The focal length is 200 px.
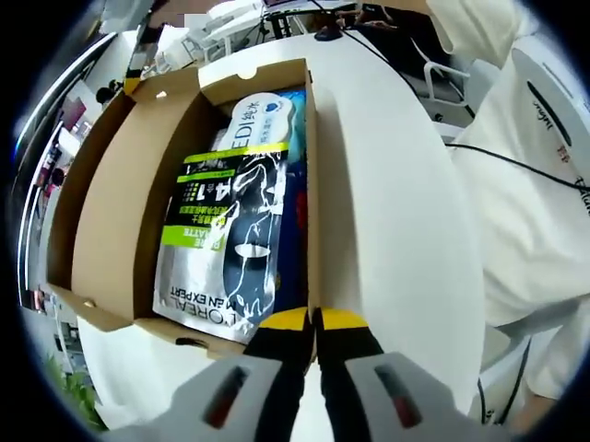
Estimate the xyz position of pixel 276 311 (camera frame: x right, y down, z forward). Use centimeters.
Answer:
(-2.2, 5.8, 11.7)

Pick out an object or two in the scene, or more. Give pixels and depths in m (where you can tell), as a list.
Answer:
- white table [387, 212]: 0.191 m
- black cable [515, 162]
- brown shoe box [312, 183]

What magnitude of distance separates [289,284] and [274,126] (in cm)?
14.2

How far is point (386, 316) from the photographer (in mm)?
158

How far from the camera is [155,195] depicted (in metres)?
0.144

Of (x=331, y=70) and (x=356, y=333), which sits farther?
(x=331, y=70)

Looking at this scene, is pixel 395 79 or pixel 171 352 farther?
pixel 395 79

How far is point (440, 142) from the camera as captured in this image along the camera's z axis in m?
0.208

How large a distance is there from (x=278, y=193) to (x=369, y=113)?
0.203m

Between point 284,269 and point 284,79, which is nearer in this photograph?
point 284,269

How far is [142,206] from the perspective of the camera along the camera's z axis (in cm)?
13.3

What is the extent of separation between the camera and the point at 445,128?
0.339m

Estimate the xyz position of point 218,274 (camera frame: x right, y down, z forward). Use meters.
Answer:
(-0.065, 0.037, 0.125)

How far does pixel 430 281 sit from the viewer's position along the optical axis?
160mm

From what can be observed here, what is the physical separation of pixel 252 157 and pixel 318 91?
21.7 cm

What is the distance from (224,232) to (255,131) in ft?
0.334

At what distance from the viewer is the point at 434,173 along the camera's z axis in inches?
7.70

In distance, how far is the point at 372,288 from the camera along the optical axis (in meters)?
0.169
